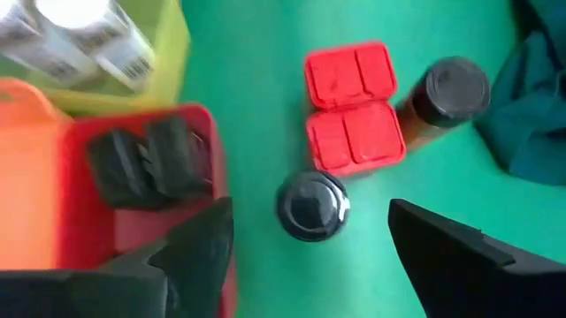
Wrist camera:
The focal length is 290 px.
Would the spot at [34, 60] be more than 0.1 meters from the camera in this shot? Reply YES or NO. YES
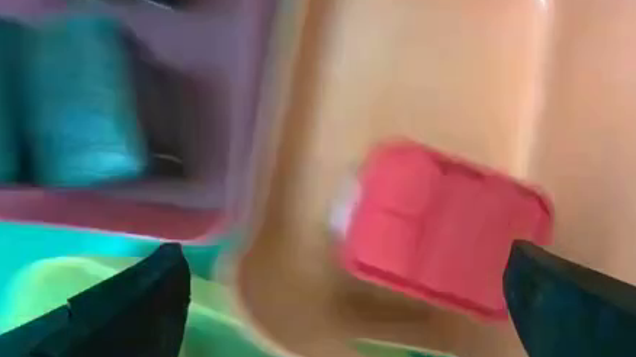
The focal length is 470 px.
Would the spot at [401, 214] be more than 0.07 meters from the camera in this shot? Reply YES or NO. YES
